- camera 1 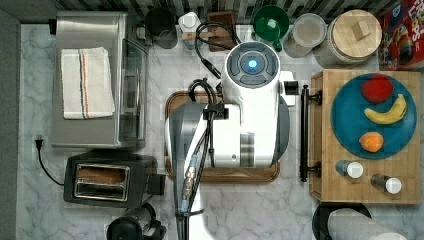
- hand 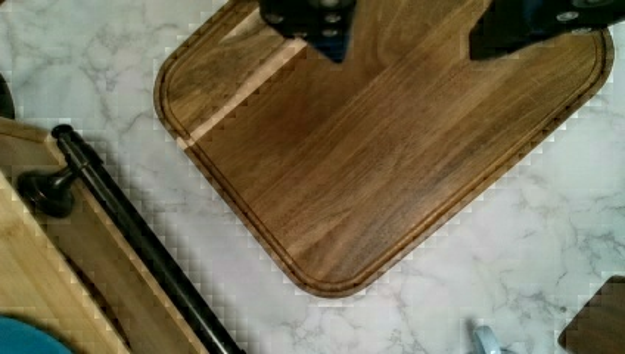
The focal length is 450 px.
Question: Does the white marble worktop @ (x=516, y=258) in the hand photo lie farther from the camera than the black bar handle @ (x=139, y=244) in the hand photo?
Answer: Yes.

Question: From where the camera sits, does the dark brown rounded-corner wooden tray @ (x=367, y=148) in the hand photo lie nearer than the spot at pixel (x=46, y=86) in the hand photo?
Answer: Yes.

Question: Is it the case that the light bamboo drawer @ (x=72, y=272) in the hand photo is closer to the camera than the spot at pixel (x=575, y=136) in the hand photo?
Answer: Yes.

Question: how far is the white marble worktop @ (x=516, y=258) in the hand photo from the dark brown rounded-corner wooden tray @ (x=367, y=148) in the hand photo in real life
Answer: Roughly 178 mm.

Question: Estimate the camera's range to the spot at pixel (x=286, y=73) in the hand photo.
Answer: Roughly 466 mm.

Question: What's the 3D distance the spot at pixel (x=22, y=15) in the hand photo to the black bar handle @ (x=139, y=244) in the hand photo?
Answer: Roughly 344 mm.

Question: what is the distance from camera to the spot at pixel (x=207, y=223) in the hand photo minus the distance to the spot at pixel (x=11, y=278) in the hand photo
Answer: Roughly 126 mm.

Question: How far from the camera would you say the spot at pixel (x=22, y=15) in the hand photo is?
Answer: Roughly 528 mm.

